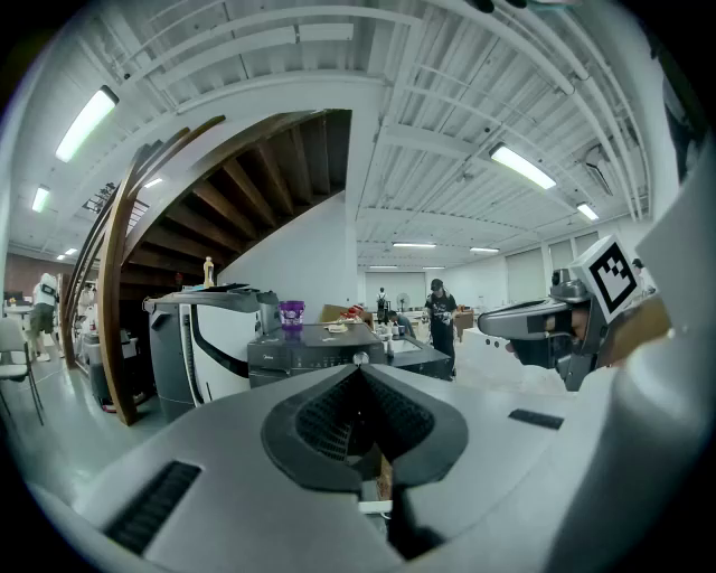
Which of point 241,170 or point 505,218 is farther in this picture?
point 505,218

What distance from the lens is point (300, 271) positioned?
2043mm

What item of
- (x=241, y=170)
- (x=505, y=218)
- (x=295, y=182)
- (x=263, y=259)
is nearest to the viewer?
(x=241, y=170)

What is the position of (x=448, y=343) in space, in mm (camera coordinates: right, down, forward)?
(1212, 801, 2043)

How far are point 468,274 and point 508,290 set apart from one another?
1.54m

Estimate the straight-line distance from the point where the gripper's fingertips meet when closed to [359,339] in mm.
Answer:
667

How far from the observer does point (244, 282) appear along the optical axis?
191.1cm

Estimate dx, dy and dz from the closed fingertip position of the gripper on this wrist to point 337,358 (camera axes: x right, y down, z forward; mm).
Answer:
(-89, 248, 530)

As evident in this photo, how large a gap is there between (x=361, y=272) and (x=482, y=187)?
4145 mm

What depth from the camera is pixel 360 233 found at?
404.0cm

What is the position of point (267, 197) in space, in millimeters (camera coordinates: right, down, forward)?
(-941, -904, 1546)

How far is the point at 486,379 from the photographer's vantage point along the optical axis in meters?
1.95

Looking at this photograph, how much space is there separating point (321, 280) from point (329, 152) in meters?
1.48

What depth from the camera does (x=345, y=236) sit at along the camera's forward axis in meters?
2.19

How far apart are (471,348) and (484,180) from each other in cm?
289.7

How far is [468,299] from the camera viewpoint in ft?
18.09

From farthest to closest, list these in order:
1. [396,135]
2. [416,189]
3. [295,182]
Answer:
[416,189], [295,182], [396,135]

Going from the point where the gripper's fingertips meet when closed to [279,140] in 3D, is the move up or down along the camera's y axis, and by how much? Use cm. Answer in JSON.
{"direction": "up", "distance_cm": 116.1}

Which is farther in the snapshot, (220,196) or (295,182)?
(295,182)

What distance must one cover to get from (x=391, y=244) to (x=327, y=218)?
264.5 centimetres

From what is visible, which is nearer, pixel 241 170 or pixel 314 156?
pixel 241 170

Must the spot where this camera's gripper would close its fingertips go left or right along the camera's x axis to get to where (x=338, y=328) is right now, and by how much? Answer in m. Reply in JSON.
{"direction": "left", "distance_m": 0.115}

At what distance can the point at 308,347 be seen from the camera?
0.64 metres

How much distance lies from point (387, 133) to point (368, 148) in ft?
0.73

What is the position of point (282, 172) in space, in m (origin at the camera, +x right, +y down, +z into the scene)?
(-0.730, -1.077, 1.396)

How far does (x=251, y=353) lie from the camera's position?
619 millimetres

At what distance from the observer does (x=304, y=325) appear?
44.90 inches
